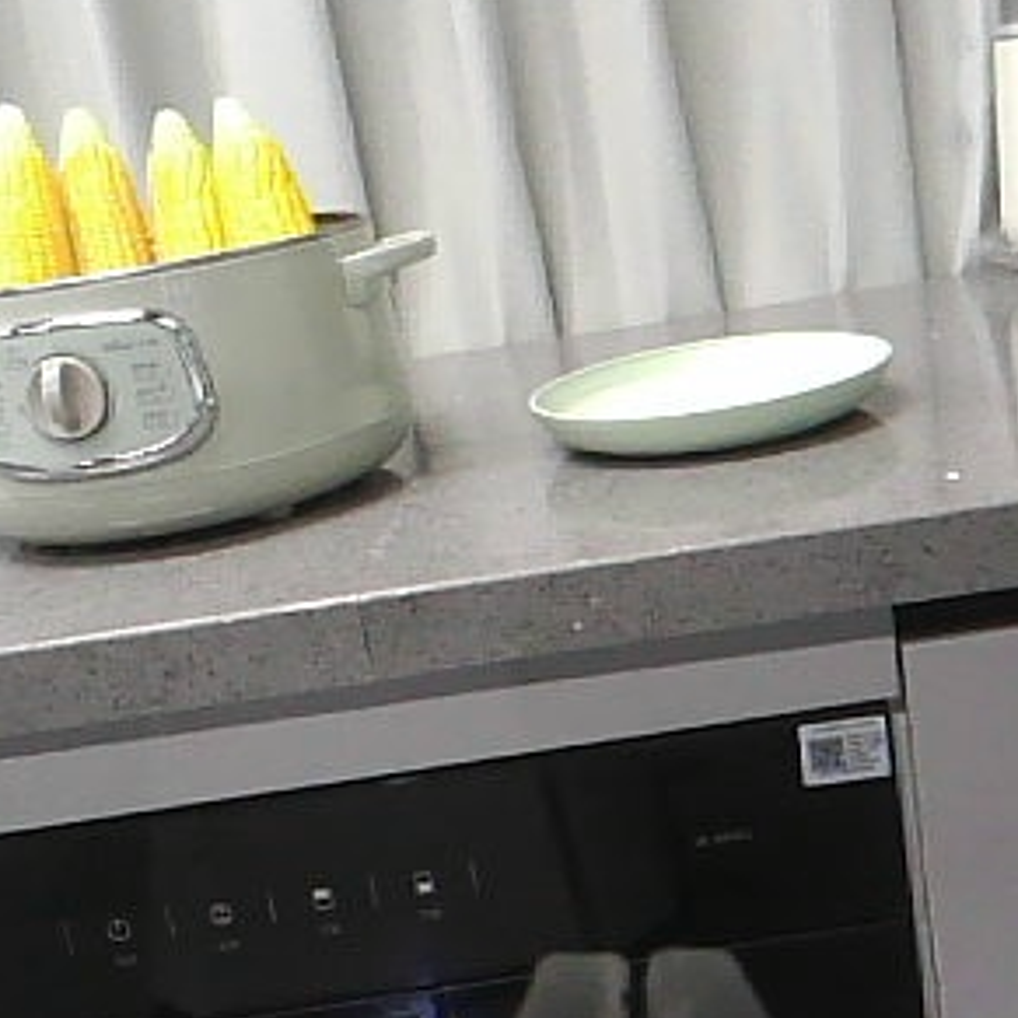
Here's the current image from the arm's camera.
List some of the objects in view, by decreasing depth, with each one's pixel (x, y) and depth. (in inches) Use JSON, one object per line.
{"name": "white plate", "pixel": [722, 393], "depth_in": 39.2}
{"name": "yellow corn cob", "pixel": [187, 218], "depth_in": 38.5}
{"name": "yellow corn cob", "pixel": [106, 218], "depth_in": 38.3}
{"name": "yellow corn cob", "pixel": [264, 197], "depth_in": 37.6}

